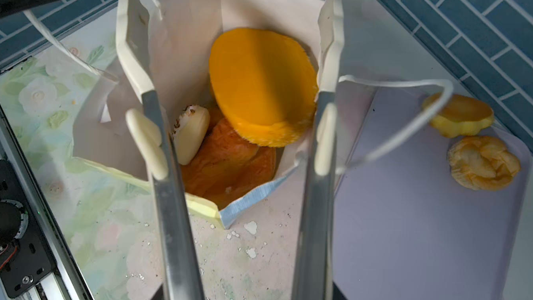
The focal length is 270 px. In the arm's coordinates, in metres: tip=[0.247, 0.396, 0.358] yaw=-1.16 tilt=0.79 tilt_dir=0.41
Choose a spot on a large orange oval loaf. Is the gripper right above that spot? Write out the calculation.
Large orange oval loaf: at (261, 67)
Spot straight below the gripper: (238, 247)
Gap right in the image ≈ 0.020 m
Gap up in the image ≈ 0.151 m
Image right, in the arm's axes = (cos(yaw), sin(yaw)) = (cos(-1.16), sin(-1.16)) = (0.399, -0.917)
Image up, in the arm's axes = (-sin(yaw), cos(yaw)) = (0.917, 0.399)
Move = gap right * image right + gap up * image up = 0.020 * (0.399, -0.917) + 0.151 * (0.917, 0.399) = (0.146, 0.042) m
New position = tip + move = (0.247, 0.396) + (0.146, 0.042) = (0.393, 0.438) m
Length of the move = sqrt(0.146^2 + 0.042^2) = 0.152 m
Lined up (within 0.02 m)? 0.152 >= 0.02, so no
